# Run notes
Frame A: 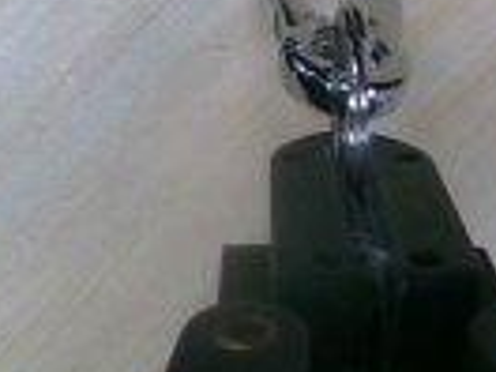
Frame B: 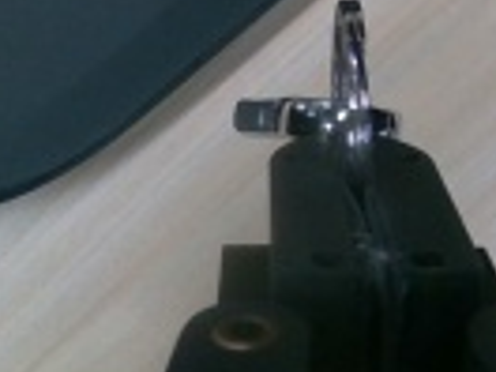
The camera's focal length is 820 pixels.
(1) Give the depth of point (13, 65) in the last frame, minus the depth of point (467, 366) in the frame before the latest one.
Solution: 14.9 centimeters
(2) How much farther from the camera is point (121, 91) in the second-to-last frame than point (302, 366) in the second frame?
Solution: 7.5 centimeters
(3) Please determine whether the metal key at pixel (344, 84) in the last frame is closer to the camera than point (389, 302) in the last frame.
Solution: No
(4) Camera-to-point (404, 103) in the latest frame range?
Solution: 23.9 centimeters
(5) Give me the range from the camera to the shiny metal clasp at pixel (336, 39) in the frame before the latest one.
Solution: 12.2 centimeters
